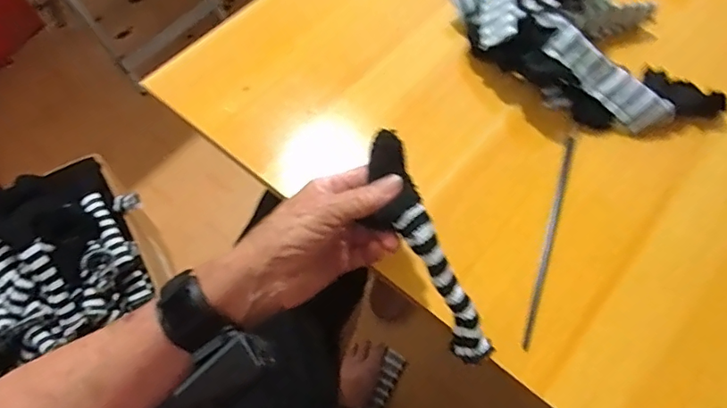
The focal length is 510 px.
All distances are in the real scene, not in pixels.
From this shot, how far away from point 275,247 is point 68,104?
106.9 cm

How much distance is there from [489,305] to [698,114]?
27.5 cm

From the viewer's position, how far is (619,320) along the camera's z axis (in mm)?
390

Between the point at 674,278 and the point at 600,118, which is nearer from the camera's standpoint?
the point at 674,278

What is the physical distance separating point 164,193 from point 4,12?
2.074ft

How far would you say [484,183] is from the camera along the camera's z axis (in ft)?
1.48

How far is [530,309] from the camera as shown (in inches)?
15.54

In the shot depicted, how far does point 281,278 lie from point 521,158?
25.0 cm

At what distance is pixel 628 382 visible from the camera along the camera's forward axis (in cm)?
36.8

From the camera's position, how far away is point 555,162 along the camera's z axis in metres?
0.46

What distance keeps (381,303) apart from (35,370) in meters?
0.61

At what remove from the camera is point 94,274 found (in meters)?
0.65

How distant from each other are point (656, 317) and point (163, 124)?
104.7 centimetres

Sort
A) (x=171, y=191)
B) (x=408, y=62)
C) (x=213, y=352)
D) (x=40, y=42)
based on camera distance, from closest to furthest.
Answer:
(x=213, y=352) → (x=408, y=62) → (x=171, y=191) → (x=40, y=42)

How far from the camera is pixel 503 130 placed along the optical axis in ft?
1.58

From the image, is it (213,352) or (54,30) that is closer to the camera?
(213,352)

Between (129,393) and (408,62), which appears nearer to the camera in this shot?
(129,393)

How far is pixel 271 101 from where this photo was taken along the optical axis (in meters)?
0.51

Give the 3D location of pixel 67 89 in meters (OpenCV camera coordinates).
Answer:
(-0.678, -0.262, 1.174)

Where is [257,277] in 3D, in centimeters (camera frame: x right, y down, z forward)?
(-6.9, 4.8, 33.5)

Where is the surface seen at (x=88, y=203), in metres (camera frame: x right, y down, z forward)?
(-0.370, -0.001, 0.692)

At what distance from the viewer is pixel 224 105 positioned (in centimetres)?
50.0

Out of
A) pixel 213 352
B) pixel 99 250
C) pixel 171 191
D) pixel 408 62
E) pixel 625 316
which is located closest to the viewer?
pixel 213 352
